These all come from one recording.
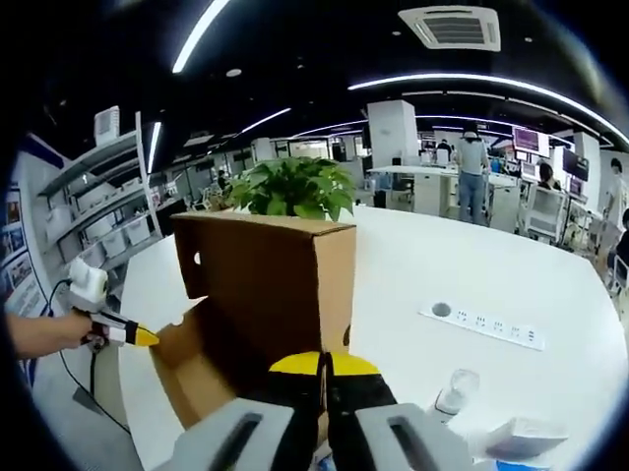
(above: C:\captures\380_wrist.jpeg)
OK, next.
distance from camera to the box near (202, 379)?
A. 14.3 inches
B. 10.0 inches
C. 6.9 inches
B
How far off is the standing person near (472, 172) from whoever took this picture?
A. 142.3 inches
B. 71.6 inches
B
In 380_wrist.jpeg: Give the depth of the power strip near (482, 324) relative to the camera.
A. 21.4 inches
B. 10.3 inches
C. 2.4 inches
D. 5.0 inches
B
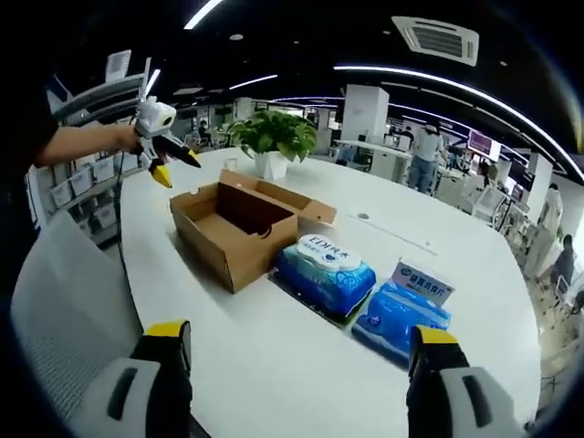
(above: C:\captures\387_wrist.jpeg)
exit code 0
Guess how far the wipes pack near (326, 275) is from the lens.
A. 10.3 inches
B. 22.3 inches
A
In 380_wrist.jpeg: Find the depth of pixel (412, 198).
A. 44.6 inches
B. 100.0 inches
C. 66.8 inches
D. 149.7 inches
D
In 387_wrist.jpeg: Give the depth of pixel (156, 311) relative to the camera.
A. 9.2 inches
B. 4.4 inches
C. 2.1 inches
A
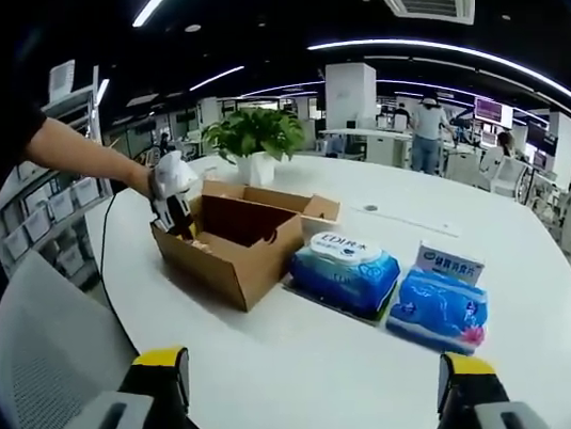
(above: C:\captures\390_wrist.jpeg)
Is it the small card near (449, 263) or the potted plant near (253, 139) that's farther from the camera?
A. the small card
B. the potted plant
B
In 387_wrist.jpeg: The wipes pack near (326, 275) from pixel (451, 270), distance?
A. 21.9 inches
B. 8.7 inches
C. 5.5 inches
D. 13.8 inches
D
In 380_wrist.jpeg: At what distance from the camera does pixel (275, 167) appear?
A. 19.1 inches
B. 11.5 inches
A
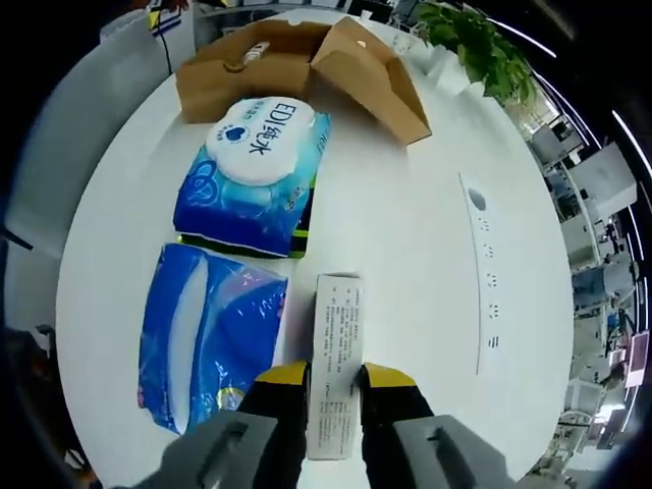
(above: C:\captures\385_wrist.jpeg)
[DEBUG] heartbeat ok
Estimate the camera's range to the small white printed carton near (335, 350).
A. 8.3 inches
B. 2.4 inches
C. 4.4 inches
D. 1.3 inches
C
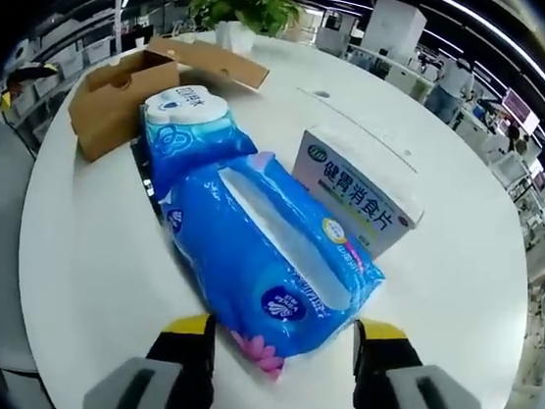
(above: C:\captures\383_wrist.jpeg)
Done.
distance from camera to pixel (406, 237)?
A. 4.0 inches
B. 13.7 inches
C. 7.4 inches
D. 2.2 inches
C
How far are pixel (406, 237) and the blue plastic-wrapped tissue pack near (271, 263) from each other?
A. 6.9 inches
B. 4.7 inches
A
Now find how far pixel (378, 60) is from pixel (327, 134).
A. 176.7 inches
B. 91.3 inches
A
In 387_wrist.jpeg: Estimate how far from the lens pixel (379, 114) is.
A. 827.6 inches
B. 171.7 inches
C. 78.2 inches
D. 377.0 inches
B
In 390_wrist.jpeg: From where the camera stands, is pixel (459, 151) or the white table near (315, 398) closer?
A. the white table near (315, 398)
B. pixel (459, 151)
A
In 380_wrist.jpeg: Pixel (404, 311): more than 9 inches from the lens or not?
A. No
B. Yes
B
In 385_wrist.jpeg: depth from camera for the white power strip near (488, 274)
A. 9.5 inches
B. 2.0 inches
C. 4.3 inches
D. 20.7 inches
A
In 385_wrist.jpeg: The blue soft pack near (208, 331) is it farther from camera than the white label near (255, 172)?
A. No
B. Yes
A
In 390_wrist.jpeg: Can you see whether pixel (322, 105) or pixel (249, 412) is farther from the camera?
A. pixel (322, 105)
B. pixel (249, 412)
A
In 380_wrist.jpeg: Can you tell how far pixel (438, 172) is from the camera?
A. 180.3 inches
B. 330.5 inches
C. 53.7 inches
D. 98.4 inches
D
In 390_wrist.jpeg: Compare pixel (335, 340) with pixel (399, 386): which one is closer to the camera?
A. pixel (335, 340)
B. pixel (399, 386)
B
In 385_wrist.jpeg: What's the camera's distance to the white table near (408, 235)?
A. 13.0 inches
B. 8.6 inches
B
